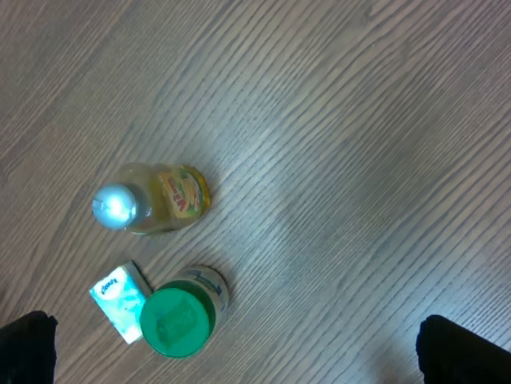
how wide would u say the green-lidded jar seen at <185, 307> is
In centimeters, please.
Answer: 6.2cm
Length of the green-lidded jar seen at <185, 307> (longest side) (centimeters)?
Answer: 9.8cm
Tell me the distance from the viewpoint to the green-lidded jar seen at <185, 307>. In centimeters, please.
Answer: 32.1cm
